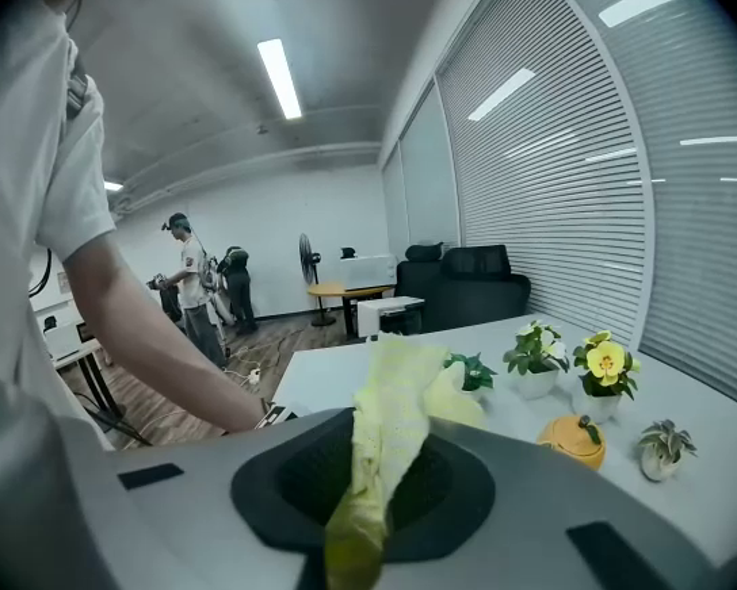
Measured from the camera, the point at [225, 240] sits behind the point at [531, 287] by 2.4 metres.
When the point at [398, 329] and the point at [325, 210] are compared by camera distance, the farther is the point at [325, 210].
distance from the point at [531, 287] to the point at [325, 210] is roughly 3.2 metres
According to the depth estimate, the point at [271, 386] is 1.5 metres from the camera.
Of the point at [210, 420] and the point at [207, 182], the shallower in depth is the point at [210, 420].
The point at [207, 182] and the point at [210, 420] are 4.4 metres apart.
